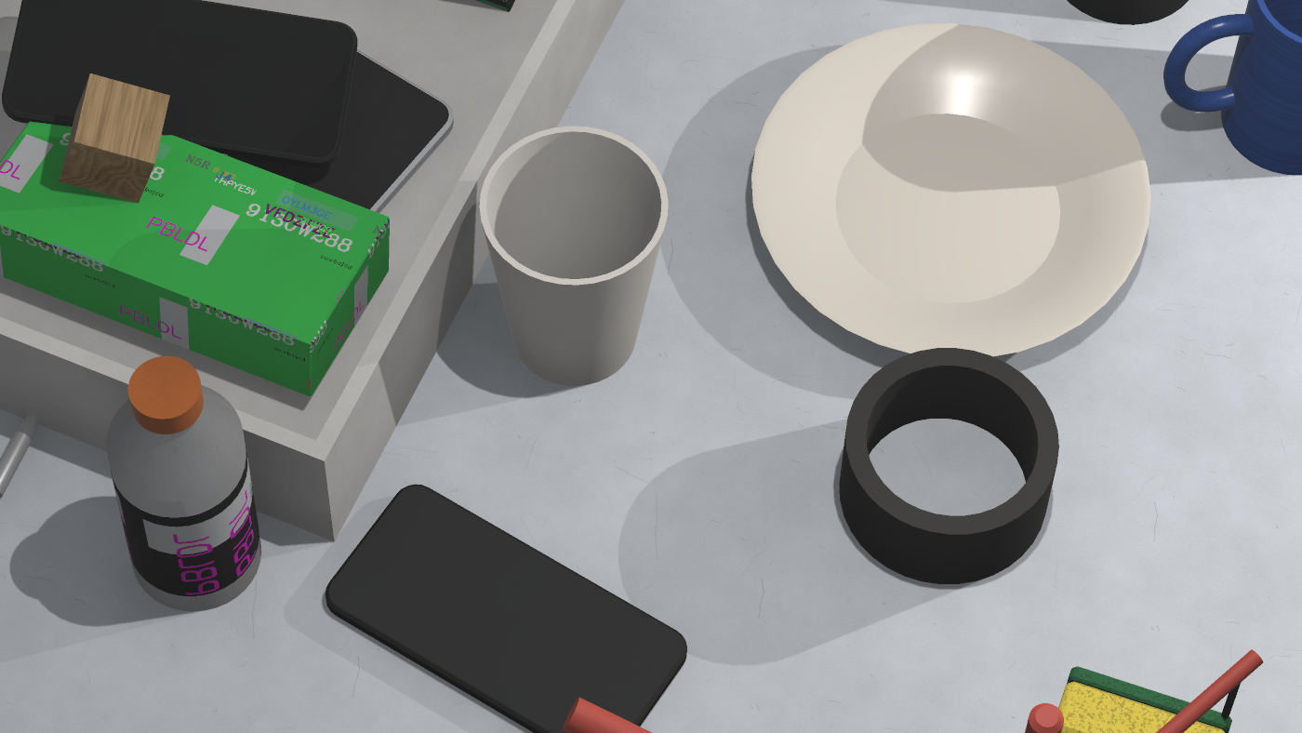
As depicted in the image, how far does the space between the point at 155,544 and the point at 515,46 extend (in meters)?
0.34

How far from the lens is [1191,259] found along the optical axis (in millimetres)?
1763

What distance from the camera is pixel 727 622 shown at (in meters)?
1.66

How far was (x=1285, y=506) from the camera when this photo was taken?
1.70 metres

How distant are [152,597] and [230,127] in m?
0.23

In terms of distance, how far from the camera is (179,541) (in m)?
1.60

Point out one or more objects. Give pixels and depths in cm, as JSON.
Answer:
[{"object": "phone", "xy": [500, 617], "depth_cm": 165.5}]

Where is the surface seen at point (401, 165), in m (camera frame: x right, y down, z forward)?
(-0.118, -0.095, 1.770)

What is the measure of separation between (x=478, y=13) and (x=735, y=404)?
0.813 ft

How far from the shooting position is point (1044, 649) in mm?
1660

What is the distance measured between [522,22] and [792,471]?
0.28 m

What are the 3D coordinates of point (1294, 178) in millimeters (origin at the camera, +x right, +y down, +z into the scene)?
(306, -90, 1787)

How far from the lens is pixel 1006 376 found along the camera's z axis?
1674 mm

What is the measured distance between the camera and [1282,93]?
68.35 inches

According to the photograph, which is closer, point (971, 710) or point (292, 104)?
point (971, 710)

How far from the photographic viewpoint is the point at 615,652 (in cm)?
164.7
